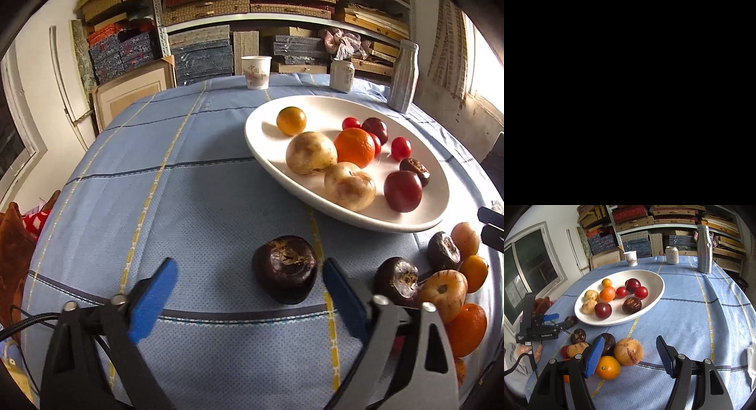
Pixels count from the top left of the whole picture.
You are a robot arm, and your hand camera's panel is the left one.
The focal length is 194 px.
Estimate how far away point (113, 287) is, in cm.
12.2
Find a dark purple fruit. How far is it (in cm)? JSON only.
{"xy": [285, 275], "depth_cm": 10.1}
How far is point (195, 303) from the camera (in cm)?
11.9
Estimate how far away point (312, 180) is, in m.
0.170
